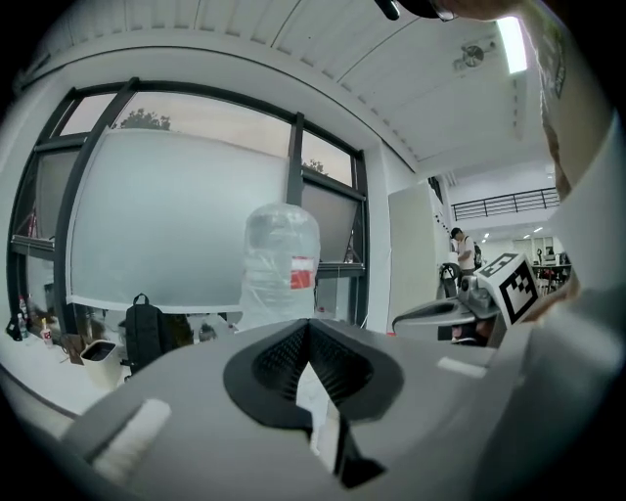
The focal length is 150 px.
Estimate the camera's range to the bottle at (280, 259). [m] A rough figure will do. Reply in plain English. 0.4 m from the camera.
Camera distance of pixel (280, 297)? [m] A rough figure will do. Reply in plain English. Estimated at 0.4 m.
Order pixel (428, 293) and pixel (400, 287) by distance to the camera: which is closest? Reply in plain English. Pretty sure it's pixel (428, 293).
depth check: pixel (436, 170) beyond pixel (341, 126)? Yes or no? Yes.
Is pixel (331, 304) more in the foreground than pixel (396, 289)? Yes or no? No.
